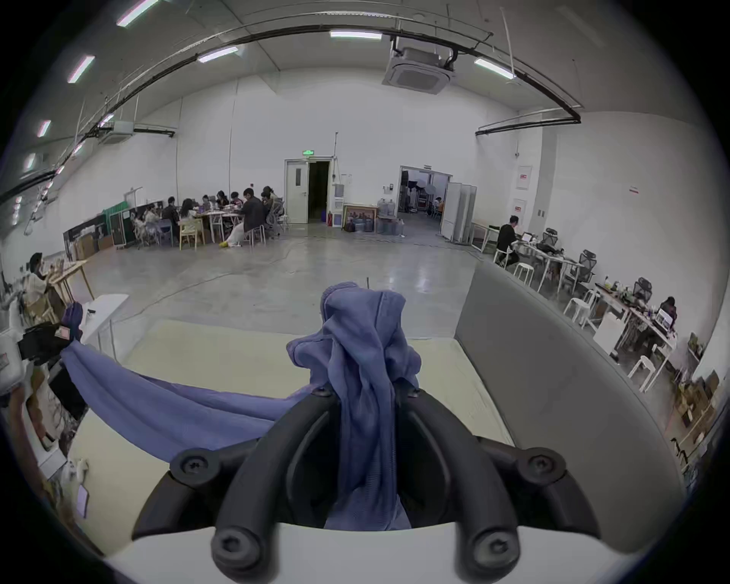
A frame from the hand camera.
the depth at point (272, 163)?
~5.56 m.

For point (311, 316) and point (255, 264), which is farther from the camera?
Point (255, 264).

What's the camera's distance to point (492, 229)?
~5.05 m.

